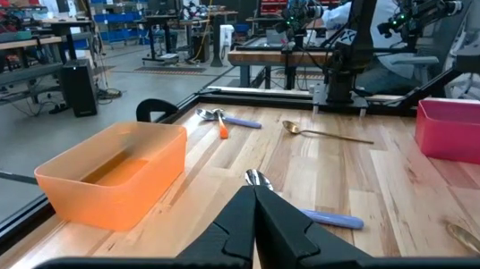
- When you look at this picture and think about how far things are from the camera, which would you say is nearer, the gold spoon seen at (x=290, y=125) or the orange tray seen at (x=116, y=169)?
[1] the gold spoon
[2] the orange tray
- [2]
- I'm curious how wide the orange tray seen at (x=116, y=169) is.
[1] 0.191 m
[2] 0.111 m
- [1]
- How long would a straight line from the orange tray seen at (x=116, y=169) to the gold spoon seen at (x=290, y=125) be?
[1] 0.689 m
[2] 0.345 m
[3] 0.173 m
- [2]
